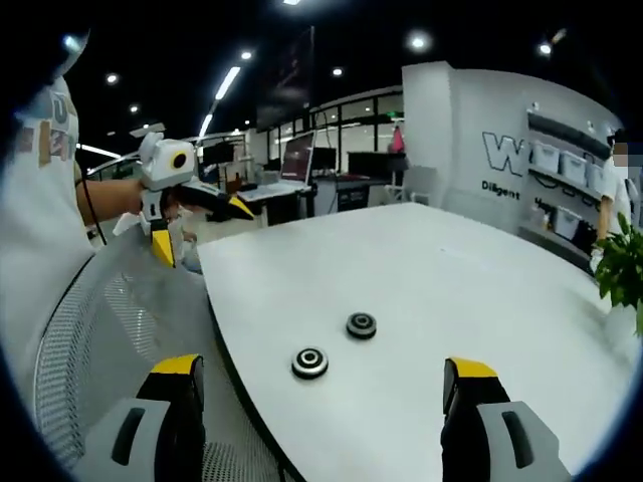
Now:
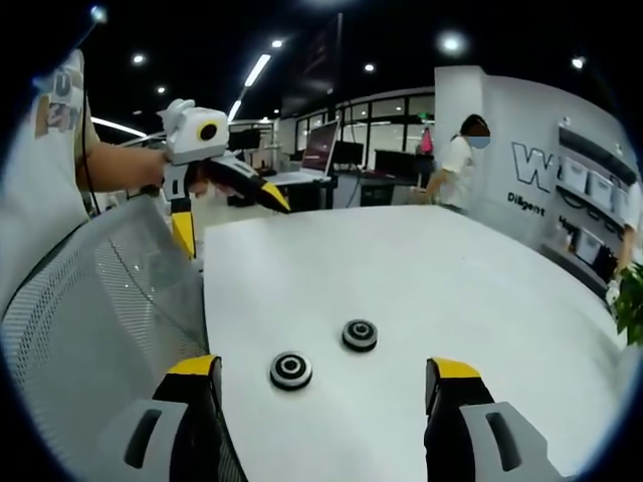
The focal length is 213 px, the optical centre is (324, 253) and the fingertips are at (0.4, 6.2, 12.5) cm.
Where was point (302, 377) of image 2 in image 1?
[320, 366]
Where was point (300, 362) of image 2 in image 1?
[317, 353]
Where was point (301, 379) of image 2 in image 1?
[319, 368]
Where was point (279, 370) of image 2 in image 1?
[300, 361]
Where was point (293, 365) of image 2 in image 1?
[312, 356]
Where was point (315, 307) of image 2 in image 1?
[318, 306]
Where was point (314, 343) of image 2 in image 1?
[323, 336]
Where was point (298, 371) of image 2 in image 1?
[316, 361]
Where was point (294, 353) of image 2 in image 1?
[311, 347]
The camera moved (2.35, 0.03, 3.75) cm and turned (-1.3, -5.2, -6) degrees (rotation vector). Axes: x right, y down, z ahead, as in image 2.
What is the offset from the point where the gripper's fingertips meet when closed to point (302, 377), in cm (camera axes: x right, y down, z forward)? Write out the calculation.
Match in image 1: (320, 366)
Lens distortion: significant, but it mostly cancels in the depth
Without the rotation = (320, 366) rotated by (1.3, 5.2, 6) degrees = (328, 360)
Disparity in x = 328 - 302 = 26 px
Pixels from centre = 328 - 324 = 4 px
Depth = (focal length * move right - pixels from centre * move ahead) / disparity = (213 * 2.35 - 4 * 3.75) / 26 = (500.55 - 15) / 26 = 485.55 / 26 = 18.7 cm
Right of the camera ~ -2.2 cm
Down from the camera ~ 12.4 cm
Offset = (right, down, depth) - fingertips = (-2.2, 12.4, 18.7) - (0.4, 6.2, 12.5) = (-2.6, 6.2, 6.2) cm
If I closed now, would that point be between the fingertips? no
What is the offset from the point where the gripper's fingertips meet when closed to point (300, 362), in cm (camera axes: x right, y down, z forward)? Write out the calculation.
Match in image 1: (317, 353)
Lens distortion: small
Without the rotation = (317, 353) rotated by (1.3, 5.2, 6) degrees = (326, 347)
Disparity in x = 326 - 300 = 26 px
Pixels from centre = 326 - 324 = 2 px
Depth = (focal length * move right - pixels from centre * move ahead) / disparity = (213 * 2.35 - 2 * 3.75) / 26 = (500.55 - 7.5) / 26 = 493.05 / 26 = 19.0 cm
Right of the camera ~ -2.3 cm
Down from the camera ~ 10.7 cm
Offset = (right, down, depth) - fingertips = (-2.3, 10.7, 19.0) - (0.4, 6.2, 12.5) = (-2.7, 4.5, 6.5) cm
If I closed now, would that point be between the fingertips? no
